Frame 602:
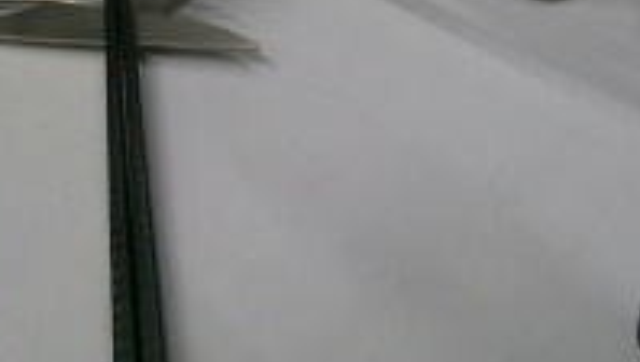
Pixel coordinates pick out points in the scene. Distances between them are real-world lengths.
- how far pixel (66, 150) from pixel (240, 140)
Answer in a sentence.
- In the real scene, pixel (66, 150) and pixel (240, 140) are separated by 55 millimeters, point to point.
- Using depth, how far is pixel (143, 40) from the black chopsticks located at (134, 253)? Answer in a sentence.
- The actual distance between pixel (143, 40) and the black chopsticks located at (134, 253) is close to 89 millimeters.
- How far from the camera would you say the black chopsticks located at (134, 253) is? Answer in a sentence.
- Measured from the camera, the black chopsticks located at (134, 253) are 175 millimeters away.
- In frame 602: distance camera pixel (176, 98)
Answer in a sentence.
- Pixel (176, 98) is at a depth of 221 millimeters.
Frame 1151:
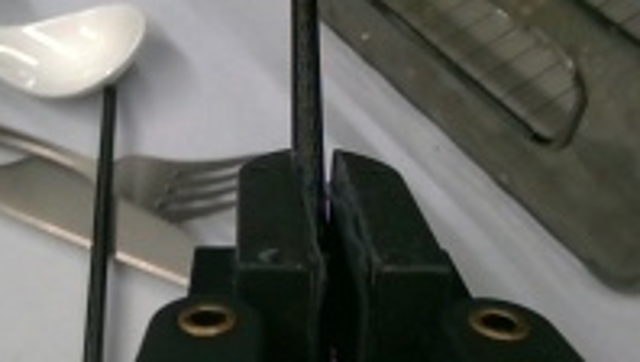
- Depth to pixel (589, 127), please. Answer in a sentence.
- Relative to the camera, pixel (589, 127) sits at a depth of 171 millimeters.
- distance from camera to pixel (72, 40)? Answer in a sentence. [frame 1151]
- Relative to the camera, pixel (72, 40) sits at a depth of 242 millimeters.
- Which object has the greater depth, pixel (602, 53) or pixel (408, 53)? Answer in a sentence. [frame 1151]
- Between pixel (408, 53) and pixel (602, 53), the one that lies farther from the camera is pixel (408, 53).
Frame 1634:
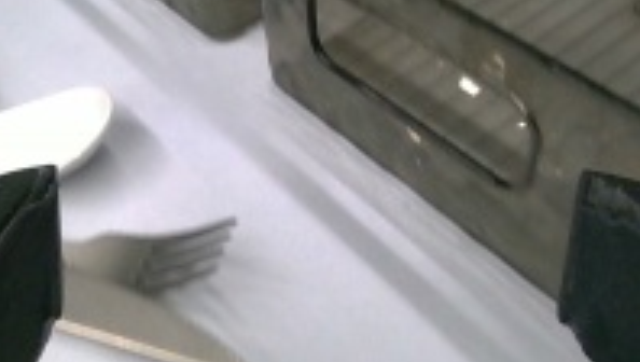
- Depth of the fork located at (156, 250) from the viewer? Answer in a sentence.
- The fork located at (156, 250) appears at a camera distance of 218 millimeters.
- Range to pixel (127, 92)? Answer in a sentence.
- The depth of pixel (127, 92) is 274 millimeters.
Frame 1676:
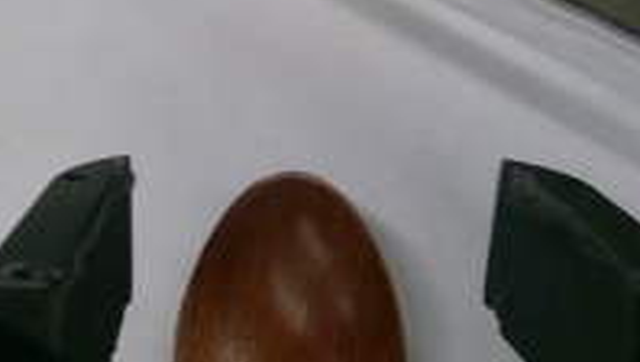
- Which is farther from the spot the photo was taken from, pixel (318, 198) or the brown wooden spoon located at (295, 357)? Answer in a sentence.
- As for pixel (318, 198) and the brown wooden spoon located at (295, 357), the farther away is pixel (318, 198).
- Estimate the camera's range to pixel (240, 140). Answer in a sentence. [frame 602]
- Along the camera's viewing axis, pixel (240, 140) is 205 millimeters out.
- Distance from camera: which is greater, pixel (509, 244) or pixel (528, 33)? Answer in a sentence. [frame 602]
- Comparing pixel (509, 244) with pixel (528, 33), the object at greater depth is pixel (528, 33).
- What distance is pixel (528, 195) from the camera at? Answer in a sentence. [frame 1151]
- Relative to the camera, pixel (528, 195) sits at a depth of 207 millimeters.
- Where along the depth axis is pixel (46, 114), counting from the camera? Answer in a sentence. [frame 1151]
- The distance between the lens and pixel (46, 114) is 240 millimeters.
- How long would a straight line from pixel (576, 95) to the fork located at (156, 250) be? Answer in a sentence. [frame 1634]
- From pixel (576, 95) to the fork located at (156, 250) it is 130 millimeters.
